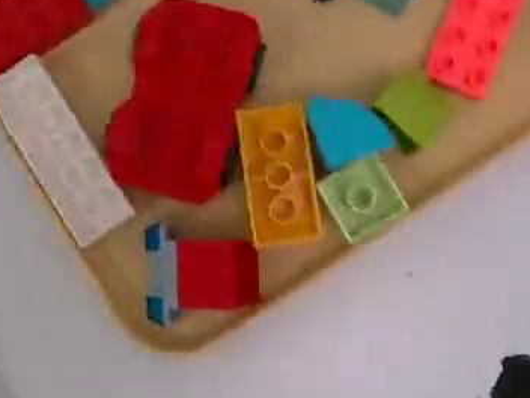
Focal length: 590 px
Input: The arm must reach the orange-yellow block at pixel (280, 175), starting from the light green block at pixel (363, 198); which direction across the image is that, right or left?
Output: Left
Input: So that the arms' paths don't cross, which object should the right-hand arm in the image handle, the light green block at pixel (363, 198) or the orange-yellow block at pixel (280, 175)?
Output: The light green block
Input: If the red brick at pixel (476, 29) is dragged toward the white brick at pixel (57, 151), which side of the red brick at pixel (476, 29) trails, left or right?
Output: Right
Input: Using only one horizontal arrow key, which one, right or left, walks a crosshair from the white brick at pixel (57, 151) onto the red brick at pixel (476, 29)?
Output: Right
